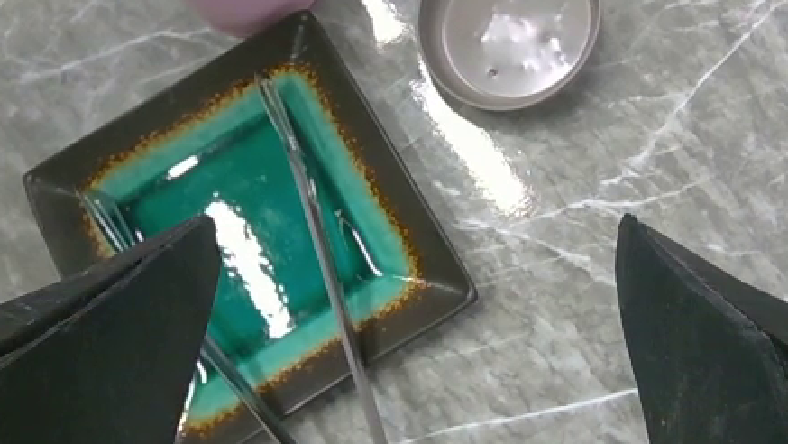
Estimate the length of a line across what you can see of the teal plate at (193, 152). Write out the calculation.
Real size ~ 20.2 cm
Opposite edges: (159, 95), (331, 385)
Size in the image = sqrt((331 - 159)**2 + (385 - 95)**2) = 337 px
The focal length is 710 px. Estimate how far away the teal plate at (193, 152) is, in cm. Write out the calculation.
Depth = focal length * real size / size in the image = 710 * 20.2 / 337 = 42.6 cm
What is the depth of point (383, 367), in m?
0.406
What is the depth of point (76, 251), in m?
0.422
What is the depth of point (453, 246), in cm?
41.6
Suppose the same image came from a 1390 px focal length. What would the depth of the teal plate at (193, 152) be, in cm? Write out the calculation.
Depth = focal length * real size / size in the image = 1390 * 20.2 / 337 = 83.3 cm
